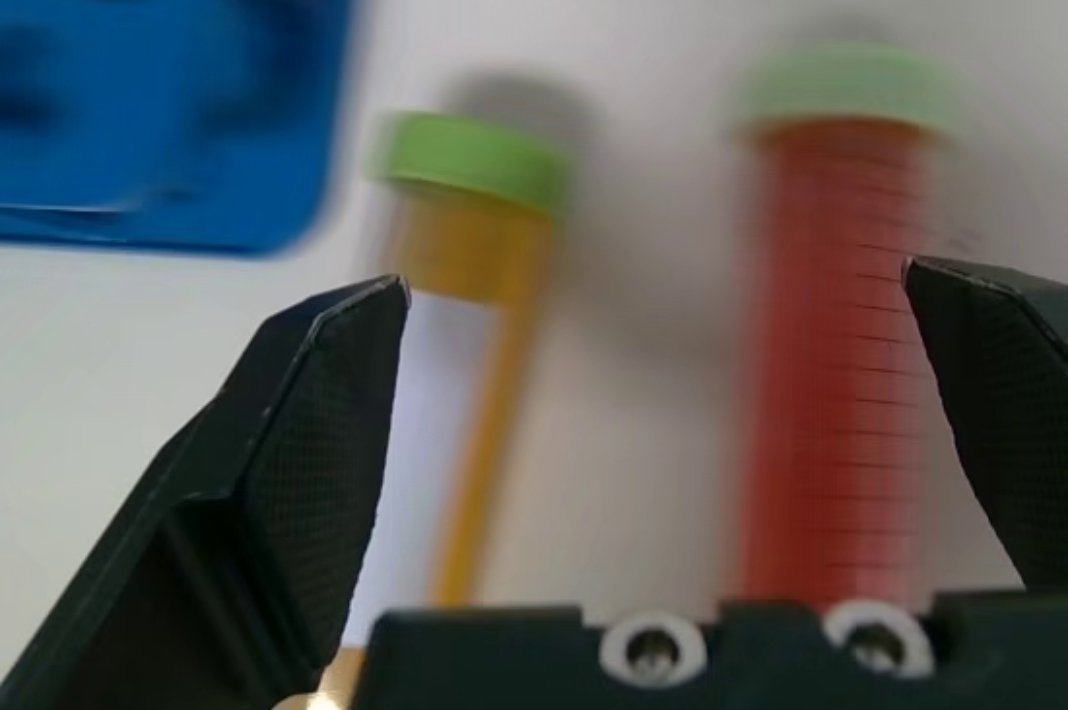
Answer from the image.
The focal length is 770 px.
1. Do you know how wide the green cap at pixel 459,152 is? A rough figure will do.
1 cm
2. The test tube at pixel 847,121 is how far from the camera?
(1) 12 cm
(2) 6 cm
(1)
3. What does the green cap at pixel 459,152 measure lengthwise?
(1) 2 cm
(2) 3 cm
(2)
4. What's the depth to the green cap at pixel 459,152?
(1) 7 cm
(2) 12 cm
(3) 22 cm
(2)
